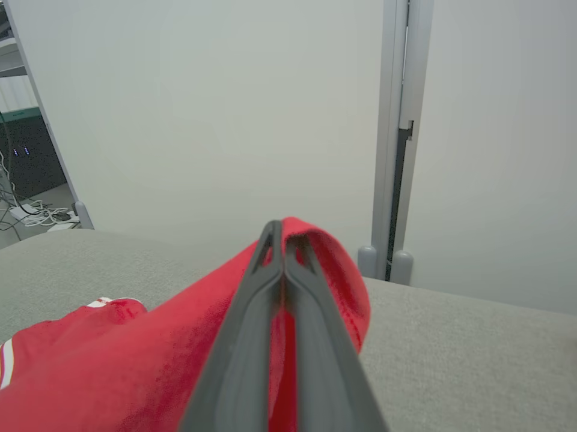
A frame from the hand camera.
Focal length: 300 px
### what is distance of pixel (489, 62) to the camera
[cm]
about 41.1 centimeters

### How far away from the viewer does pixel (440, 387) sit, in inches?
about 8.6 inches

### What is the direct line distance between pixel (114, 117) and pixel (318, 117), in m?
about 0.557 meters

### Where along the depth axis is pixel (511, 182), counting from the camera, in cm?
about 46.7 centimeters

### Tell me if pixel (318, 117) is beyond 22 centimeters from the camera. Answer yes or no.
yes

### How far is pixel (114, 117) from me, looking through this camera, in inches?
about 29.6 inches

